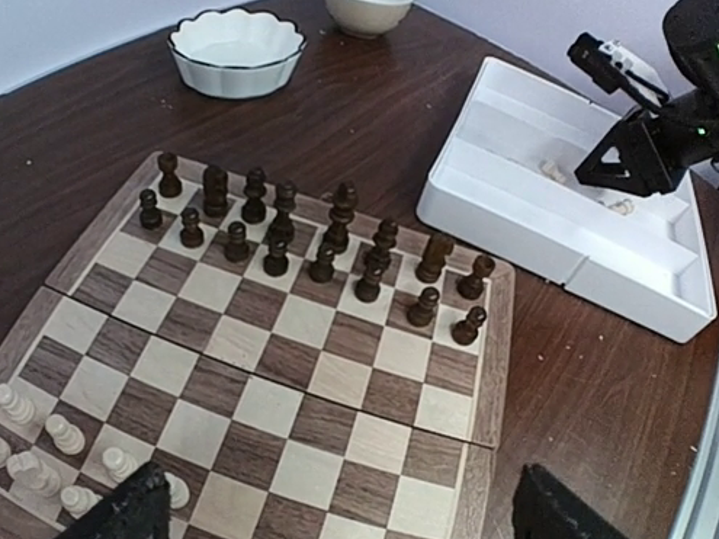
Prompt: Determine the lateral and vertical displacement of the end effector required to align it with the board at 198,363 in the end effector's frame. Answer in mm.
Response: left 80 mm / down 79 mm

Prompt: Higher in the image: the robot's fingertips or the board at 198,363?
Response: the board at 198,363

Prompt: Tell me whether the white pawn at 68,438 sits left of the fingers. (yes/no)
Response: yes

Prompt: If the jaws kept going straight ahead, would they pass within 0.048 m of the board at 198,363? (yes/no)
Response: no

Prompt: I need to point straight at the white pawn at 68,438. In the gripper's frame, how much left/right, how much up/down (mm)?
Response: left 135 mm / down 85 mm

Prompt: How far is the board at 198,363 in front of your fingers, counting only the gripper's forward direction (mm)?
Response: ~141 mm

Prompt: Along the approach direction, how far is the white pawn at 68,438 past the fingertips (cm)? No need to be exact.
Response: ~8 cm

